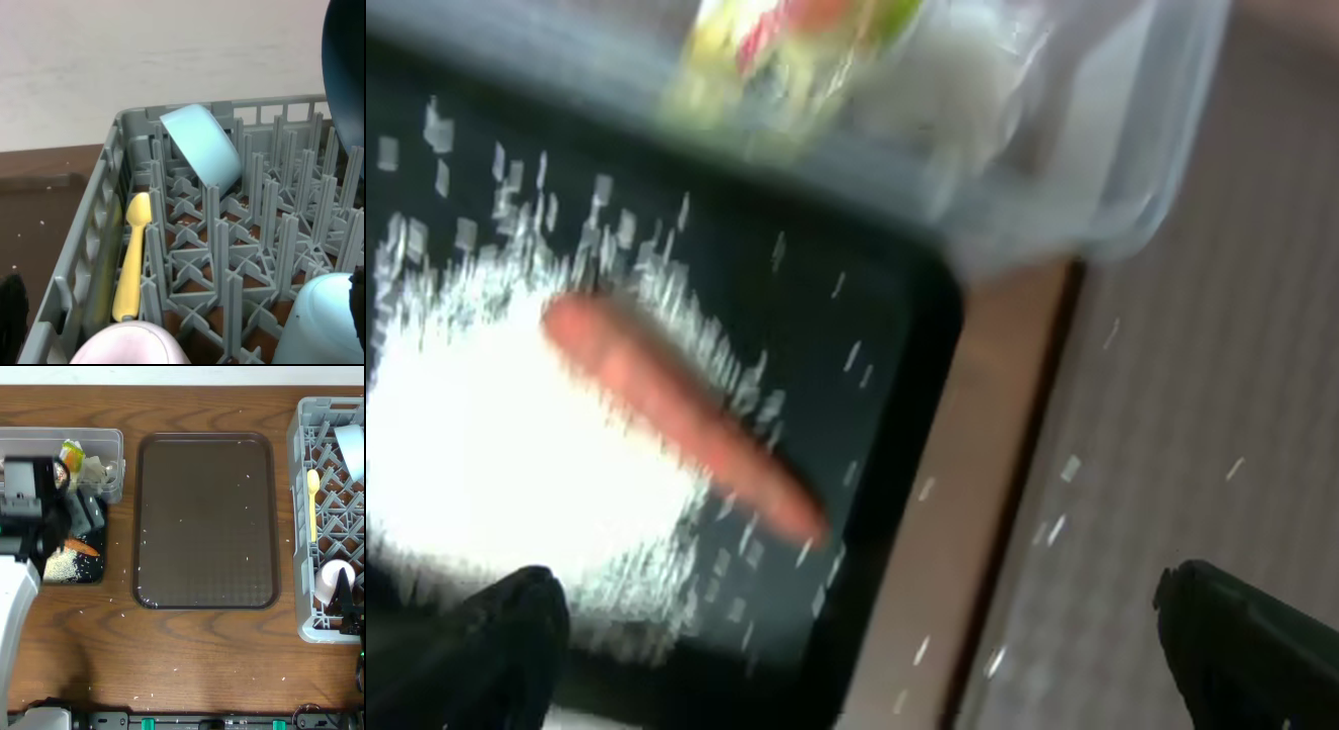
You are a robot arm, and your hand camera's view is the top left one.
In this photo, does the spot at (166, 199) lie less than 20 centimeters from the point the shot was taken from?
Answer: No.
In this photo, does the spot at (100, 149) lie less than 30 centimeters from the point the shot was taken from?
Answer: No.
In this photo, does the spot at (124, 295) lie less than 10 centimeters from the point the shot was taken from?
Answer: No.
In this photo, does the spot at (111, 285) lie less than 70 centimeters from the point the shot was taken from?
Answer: Yes.
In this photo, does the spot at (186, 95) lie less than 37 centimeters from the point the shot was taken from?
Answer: No.
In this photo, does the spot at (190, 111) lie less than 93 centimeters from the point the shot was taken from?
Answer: Yes.
